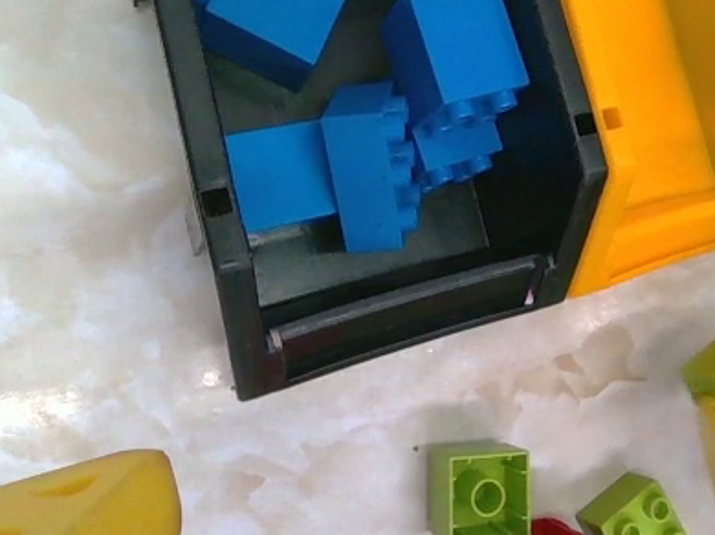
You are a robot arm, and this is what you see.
What vertical jog, in the tool frame, puts the fingertips in line with the orange-yellow bin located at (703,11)? Give it in m.

up by 0.019 m

How far is it from the fingertips to the small lime brick located at (477,480)?
[A] 0.317 m
[B] 0.170 m

[B] 0.170 m

How much more forward travel do the fingers need to be level with the orange-yellow bin?
[A] 0.259 m
[B] 0.131 m
[C] 0.510 m

[A] 0.259 m

For alignment with the orange-yellow bin, is a left correction of the hand required?
[A] No
[B] Yes

[A] No

